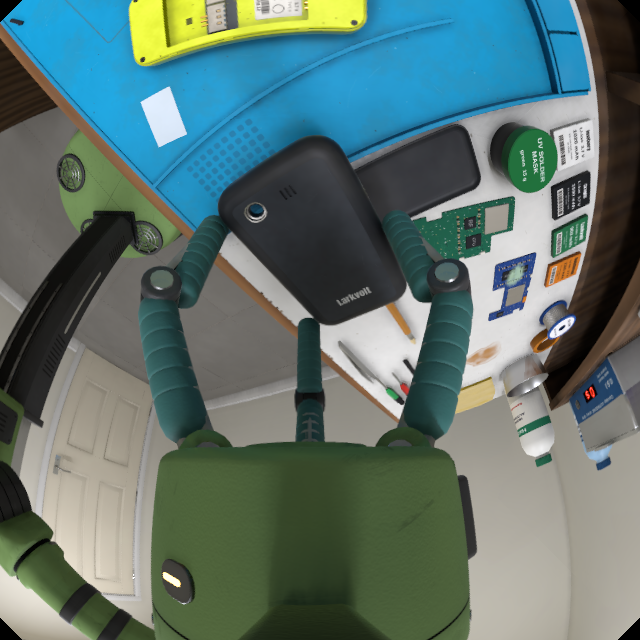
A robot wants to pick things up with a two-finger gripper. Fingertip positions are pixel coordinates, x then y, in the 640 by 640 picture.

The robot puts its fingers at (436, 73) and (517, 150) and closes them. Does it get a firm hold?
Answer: No

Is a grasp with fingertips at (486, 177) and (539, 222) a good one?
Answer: No

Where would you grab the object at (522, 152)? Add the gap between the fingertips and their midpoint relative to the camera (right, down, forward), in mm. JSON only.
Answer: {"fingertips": [[500, 192], [534, 110]], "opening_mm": 65, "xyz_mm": [126, -107, 109]}

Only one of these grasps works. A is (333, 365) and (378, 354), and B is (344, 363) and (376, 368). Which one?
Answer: A

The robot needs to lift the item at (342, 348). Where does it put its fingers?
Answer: [[349, 370], [372, 362]]

